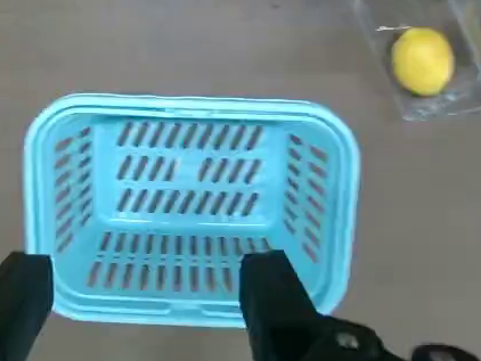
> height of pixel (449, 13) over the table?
0.0 cm
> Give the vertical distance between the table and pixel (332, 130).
17.7 cm
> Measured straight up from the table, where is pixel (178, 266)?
9.7 cm
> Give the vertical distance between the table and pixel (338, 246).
17.6 cm
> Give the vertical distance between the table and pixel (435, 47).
5.3 cm
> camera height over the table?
59.2 cm
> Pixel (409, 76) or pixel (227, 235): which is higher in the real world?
pixel (409, 76)
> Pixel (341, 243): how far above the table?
17.7 cm
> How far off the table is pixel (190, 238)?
2.6 cm
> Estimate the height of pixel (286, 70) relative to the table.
0.0 cm
